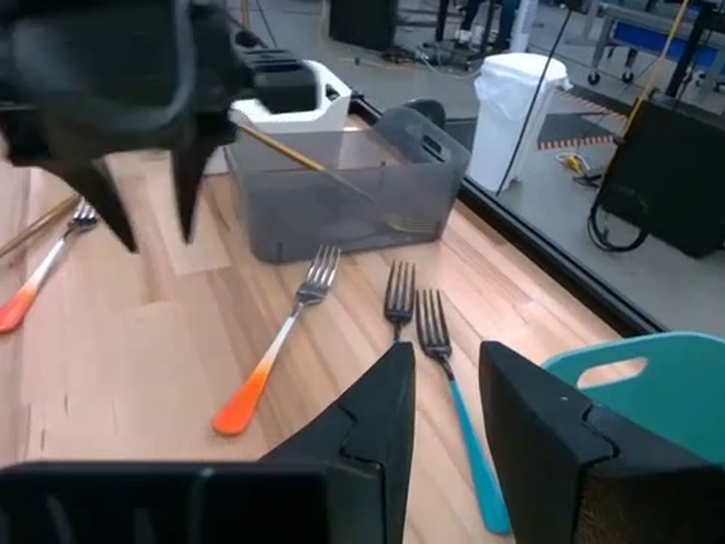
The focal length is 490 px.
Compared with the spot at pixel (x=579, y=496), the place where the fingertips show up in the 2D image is higher.
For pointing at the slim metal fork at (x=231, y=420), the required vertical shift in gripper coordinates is down.
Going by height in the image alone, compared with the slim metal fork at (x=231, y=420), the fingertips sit higher.
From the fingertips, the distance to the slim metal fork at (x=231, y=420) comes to 205 millimetres.
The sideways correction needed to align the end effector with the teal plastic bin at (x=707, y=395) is 157 millimetres to the right.
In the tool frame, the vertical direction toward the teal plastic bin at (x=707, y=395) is down.
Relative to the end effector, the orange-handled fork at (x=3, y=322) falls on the left.
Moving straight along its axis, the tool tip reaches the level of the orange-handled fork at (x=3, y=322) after 176 millimetres.
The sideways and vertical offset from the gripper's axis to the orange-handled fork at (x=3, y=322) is 263 millimetres to the left and 78 millimetres down.
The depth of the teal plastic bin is 271 millimetres.
